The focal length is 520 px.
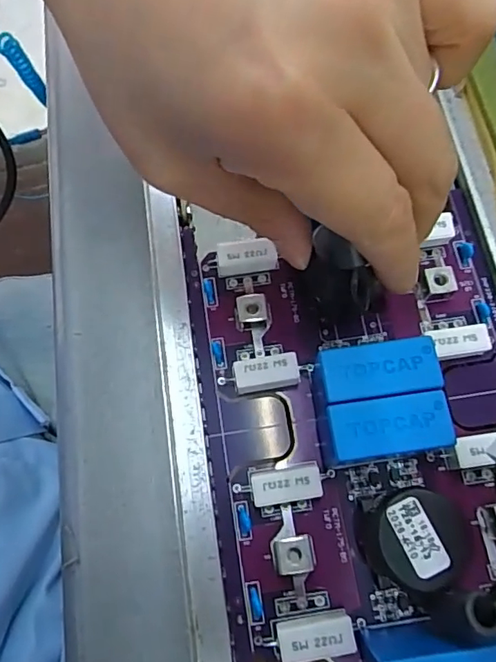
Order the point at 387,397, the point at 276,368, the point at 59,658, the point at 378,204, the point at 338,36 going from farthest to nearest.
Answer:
the point at 59,658 > the point at 276,368 > the point at 387,397 > the point at 378,204 > the point at 338,36

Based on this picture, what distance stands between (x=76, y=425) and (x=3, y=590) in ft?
0.498

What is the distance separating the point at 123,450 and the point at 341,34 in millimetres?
129

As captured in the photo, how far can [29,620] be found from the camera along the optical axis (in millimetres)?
271

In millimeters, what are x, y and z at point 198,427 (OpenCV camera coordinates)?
(-16, 32, 174)

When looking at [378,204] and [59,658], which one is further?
[59,658]

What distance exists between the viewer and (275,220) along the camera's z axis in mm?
155

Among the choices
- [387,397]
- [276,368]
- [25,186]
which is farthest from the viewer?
[25,186]

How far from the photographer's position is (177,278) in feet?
0.630

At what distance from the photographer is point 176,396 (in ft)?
0.582

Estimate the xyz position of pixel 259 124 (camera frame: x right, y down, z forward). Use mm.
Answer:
(2, -41, 104)

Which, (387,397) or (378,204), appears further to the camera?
(387,397)

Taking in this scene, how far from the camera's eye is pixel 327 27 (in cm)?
10.0

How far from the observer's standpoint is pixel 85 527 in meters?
0.159

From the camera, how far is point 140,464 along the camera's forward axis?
6.46 inches

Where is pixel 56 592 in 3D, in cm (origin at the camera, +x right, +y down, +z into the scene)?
(-10.3, 14.1, 28.2)

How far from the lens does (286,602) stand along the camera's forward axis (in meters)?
0.162

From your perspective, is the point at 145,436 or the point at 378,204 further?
the point at 145,436

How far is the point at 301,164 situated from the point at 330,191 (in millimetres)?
10

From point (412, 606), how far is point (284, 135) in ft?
0.468

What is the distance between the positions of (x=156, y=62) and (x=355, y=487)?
13.6 centimetres

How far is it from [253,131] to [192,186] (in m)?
0.041

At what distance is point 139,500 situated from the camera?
0.160 m
